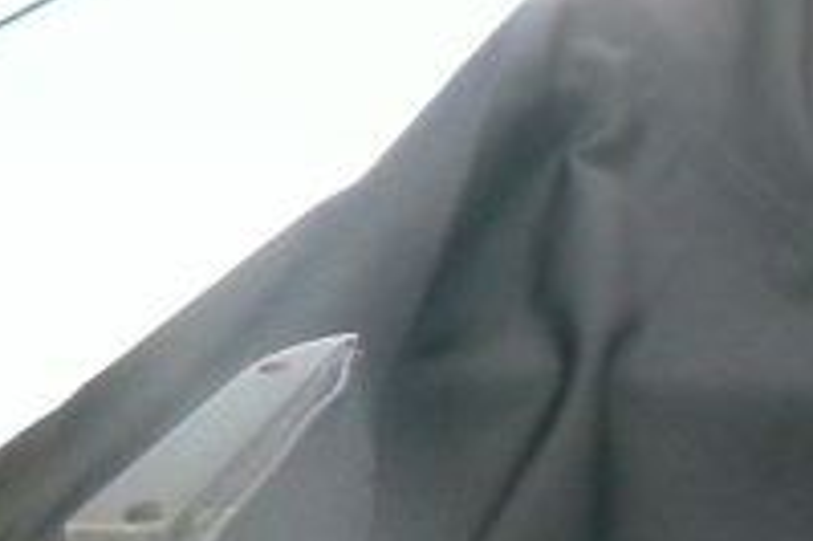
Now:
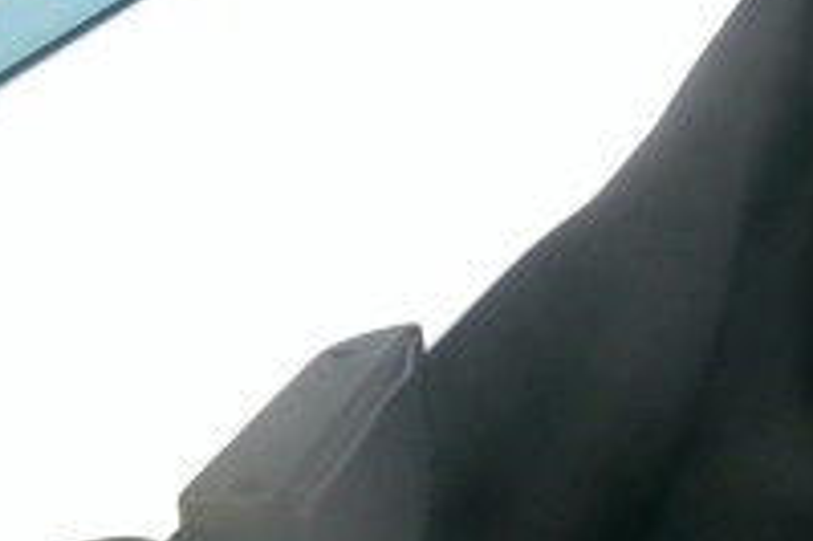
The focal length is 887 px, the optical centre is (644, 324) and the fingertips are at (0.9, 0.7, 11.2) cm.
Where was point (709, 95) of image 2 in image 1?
[474, 92]
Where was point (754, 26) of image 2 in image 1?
[512, 41]
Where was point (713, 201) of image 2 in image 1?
[472, 166]
